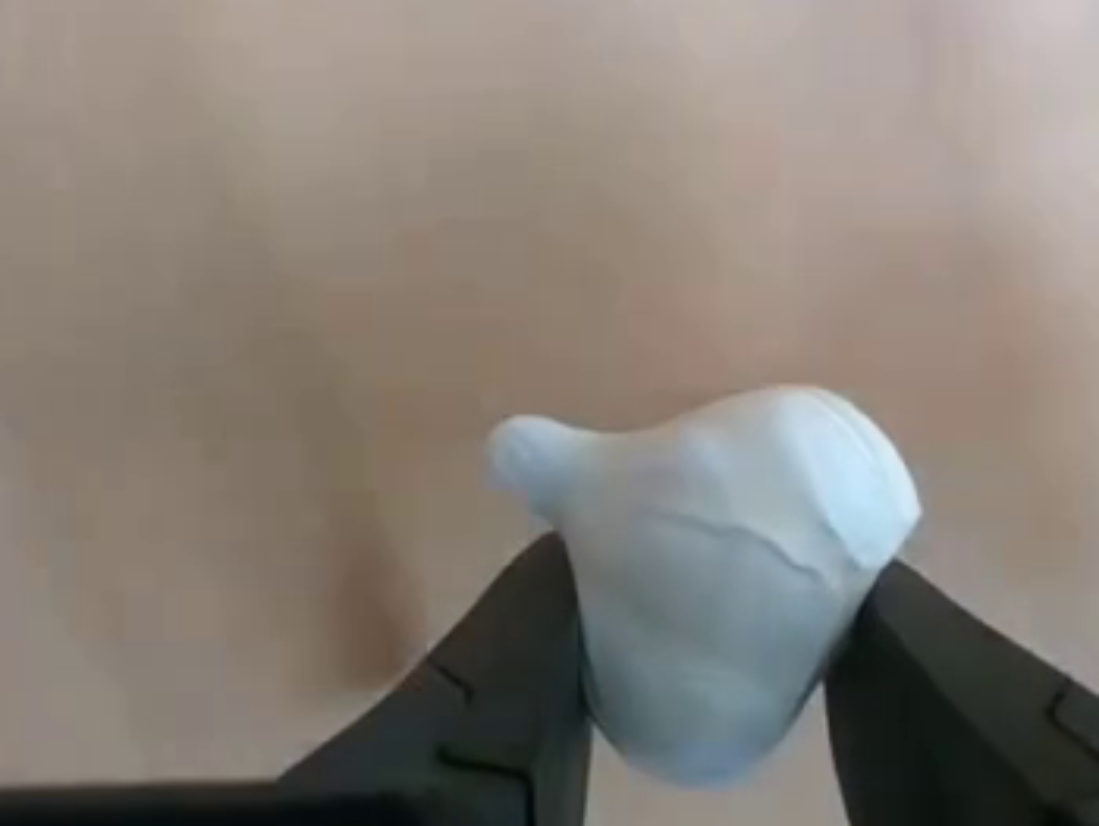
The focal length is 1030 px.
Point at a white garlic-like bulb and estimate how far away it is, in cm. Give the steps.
Position in the image: (736, 513)
Endpoints: (583, 615), (912, 481)
Span in pixels = sqrt((912 - 583)**2 + (615 - 481)**2) = 355 px
True span ~ 3.2 cm
Distance from the camera = focal length * true span / span in pixels = 1030 * 3.2 / 355 = 9.3 cm
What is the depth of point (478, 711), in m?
0.068
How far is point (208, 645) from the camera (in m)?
0.142
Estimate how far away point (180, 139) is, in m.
0.124
